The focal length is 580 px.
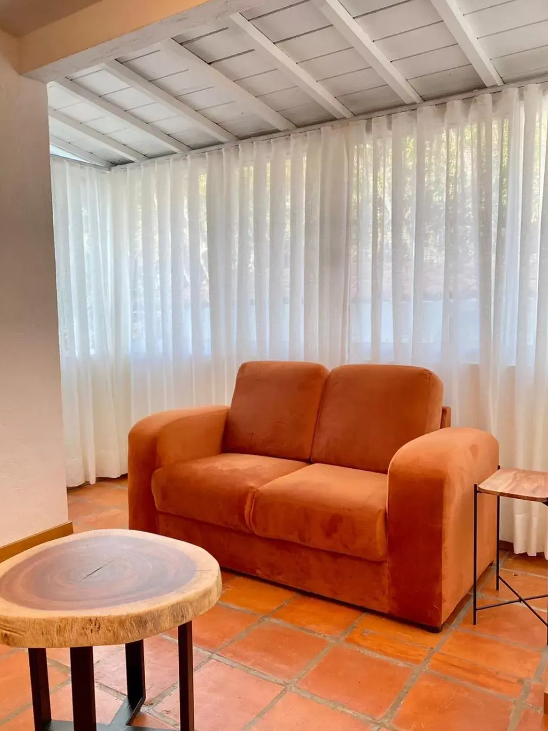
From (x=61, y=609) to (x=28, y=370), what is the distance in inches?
70.2

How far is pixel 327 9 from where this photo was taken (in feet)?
7.37

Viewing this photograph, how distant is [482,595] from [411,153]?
213 centimetres

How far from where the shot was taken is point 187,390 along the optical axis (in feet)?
12.9

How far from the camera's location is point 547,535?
8.91 ft

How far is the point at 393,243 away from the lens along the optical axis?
302 cm

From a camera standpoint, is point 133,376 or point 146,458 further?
point 133,376

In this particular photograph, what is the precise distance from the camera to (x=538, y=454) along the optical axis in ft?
8.88

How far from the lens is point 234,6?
6.82 feet

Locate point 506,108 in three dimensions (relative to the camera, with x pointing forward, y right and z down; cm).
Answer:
(269, 108, -120)

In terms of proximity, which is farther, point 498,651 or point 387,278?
point 387,278

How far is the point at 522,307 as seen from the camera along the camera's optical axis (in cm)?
269

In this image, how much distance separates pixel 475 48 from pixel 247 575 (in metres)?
2.47

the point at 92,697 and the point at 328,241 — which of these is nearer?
the point at 92,697

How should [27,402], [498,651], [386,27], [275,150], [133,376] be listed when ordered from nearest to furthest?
[498,651]
[386,27]
[27,402]
[275,150]
[133,376]

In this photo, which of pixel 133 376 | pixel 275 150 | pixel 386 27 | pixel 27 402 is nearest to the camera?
pixel 386 27

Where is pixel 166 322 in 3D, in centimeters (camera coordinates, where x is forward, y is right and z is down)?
(398, -74, -29)

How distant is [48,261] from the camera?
114 inches

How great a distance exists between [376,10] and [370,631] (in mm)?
2394

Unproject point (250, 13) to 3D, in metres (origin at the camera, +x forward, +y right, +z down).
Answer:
(2.37, -0.10, -1.44)

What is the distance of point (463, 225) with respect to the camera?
284 cm

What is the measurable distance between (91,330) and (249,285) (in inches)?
49.8

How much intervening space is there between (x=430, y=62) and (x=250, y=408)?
187cm
